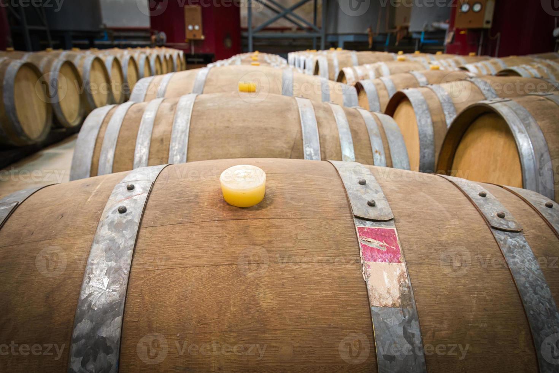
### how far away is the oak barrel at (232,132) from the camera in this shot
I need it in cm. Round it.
108

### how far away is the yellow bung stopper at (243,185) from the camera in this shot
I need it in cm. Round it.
64

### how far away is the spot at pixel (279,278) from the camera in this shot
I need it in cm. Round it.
58

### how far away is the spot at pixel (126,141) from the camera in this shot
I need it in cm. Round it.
109

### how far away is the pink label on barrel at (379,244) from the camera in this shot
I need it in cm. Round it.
61

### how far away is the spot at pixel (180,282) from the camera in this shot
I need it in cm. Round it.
57

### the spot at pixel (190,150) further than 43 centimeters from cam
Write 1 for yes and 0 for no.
1

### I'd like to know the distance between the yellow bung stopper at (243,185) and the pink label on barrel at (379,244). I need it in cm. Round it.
23

